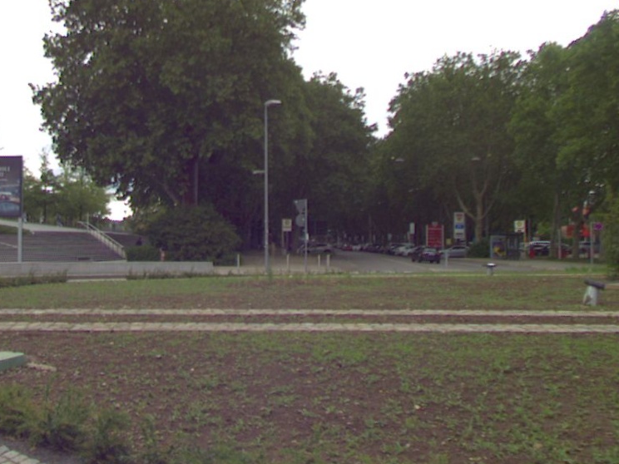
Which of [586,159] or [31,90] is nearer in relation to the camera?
[31,90]

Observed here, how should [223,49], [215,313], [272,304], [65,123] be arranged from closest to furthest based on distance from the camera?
[215,313] → [272,304] → [223,49] → [65,123]

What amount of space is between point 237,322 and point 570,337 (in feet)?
11.8

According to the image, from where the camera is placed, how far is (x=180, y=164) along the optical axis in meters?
52.8

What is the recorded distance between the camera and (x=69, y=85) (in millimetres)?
49628

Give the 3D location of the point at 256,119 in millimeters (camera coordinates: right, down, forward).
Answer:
(-3294, -6633, 50507)

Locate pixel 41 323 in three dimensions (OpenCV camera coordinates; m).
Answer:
(-3.32, 1.12, 9.97)

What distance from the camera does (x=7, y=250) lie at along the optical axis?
57963 mm

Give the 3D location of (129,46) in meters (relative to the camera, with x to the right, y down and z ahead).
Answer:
(-10.86, -10.96, 48.98)

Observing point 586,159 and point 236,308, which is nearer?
point 236,308

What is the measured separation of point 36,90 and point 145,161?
1076cm

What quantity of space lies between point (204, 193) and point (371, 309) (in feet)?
167

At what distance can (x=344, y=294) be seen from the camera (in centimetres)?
1419

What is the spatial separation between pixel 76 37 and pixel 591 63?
34.5 meters

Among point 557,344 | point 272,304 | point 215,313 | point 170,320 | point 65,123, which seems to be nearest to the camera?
point 557,344

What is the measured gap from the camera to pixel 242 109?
54796mm

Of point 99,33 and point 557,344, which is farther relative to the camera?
point 99,33

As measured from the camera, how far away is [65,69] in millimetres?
50412

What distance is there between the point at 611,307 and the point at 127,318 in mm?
6504

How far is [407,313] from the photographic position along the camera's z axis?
37.4 ft

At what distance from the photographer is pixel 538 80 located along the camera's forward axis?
79985mm

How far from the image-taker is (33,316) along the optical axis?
1075cm

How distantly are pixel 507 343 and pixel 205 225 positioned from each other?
143 ft
